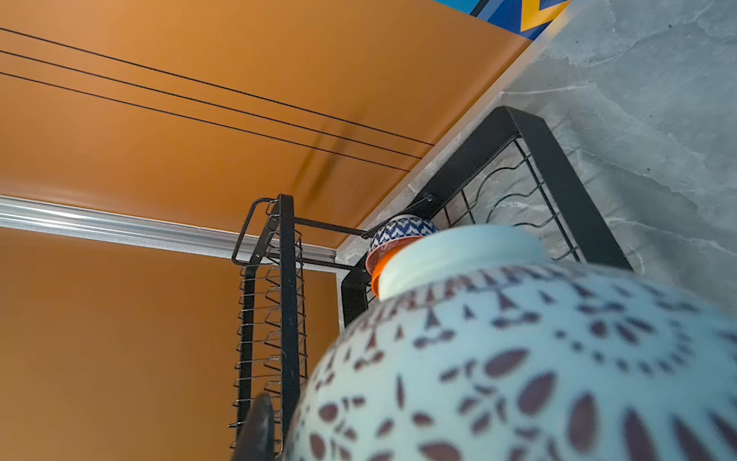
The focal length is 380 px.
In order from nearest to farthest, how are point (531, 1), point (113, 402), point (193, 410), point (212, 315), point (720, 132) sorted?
point (720, 132) < point (531, 1) < point (113, 402) < point (193, 410) < point (212, 315)

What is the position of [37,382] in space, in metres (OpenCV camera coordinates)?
(-0.563, 0.246, 0.586)

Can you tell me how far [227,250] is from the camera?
2.760 feet

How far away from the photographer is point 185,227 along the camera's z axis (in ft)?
2.597

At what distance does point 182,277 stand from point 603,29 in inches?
30.72

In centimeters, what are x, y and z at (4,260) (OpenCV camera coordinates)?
(-68.4, 5.7, 61.8)

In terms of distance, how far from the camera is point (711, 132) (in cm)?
33.6

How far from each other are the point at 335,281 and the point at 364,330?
2.960 ft

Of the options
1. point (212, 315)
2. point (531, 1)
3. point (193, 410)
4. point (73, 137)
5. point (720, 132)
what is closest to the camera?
point (720, 132)

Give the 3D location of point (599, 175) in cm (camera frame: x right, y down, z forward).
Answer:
(20.9, -5.1, 40.3)

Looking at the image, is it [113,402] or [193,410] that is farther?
[193,410]

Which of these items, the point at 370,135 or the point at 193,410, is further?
the point at 193,410

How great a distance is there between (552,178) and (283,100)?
0.353 meters

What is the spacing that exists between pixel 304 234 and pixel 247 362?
1.247ft

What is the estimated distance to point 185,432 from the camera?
67.9 centimetres

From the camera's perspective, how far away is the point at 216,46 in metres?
0.444

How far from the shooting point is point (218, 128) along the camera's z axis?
0.564m

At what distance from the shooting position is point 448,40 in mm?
494

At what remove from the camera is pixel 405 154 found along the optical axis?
0.681 meters

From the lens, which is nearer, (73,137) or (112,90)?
(112,90)

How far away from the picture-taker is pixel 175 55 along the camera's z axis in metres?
0.444

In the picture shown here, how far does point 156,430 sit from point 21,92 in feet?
1.846

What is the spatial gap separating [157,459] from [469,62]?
77.1 cm
